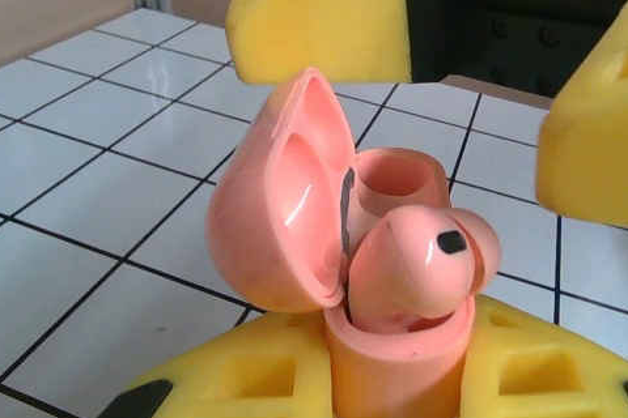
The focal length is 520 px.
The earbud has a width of 1.7 cm.
